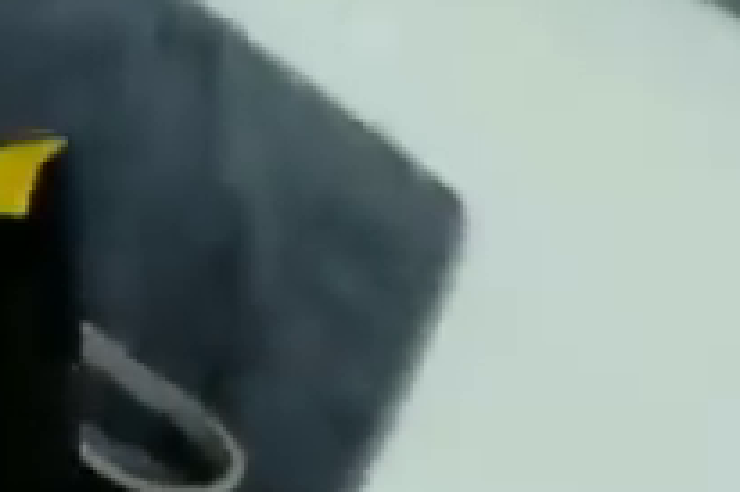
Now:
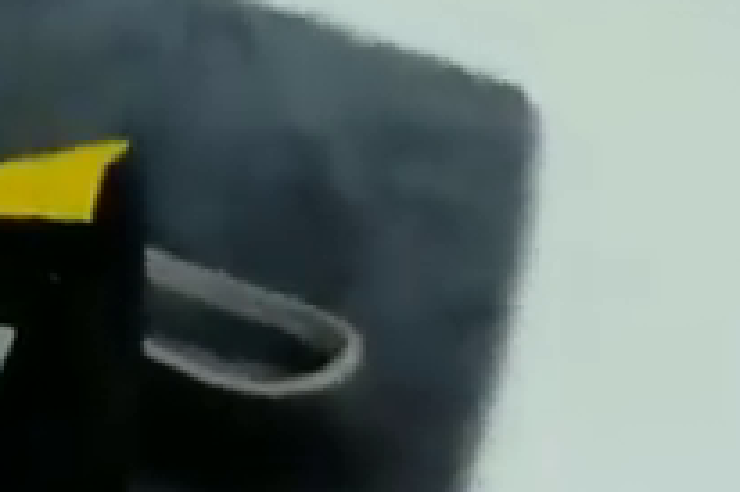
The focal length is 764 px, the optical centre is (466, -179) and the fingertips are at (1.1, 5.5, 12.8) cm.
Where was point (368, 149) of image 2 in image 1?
[295, 224]
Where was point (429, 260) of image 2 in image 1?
[320, 358]
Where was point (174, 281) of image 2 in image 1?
[84, 341]
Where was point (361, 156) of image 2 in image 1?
[286, 230]
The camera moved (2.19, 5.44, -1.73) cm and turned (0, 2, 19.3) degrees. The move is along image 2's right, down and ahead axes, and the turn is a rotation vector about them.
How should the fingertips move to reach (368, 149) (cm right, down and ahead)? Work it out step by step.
Match in image 1: (295, 224)
Lens distortion: too large to triangulate
Estimated depth ≈ 32.6 cm
Right of the camera ≈ -4.5 cm
Down from the camera ≈ 15.1 cm
From the fingertips = (right, down, depth) − fingertips = (-4.5, 15.1, 32.6) − (1.1, 5.5, 12.8) = (-5.6, 9.6, 19.8) cm
Would closing now pinch that exact spot? no
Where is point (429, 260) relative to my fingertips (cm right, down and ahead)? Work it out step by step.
Match in image 1: (320, 358)
Lens distortion: too large to triangulate
Estimated depth ≈ 26.5 cm
Right of the camera ≈ -1.5 cm
Down from the camera ≈ 17.3 cm
From the fingertips = (right, down, depth) − fingertips = (-1.5, 17.3, 26.5) − (1.1, 5.5, 12.8) = (-2.6, 11.8, 13.7) cm
Would closing now pinch that exact spot? no
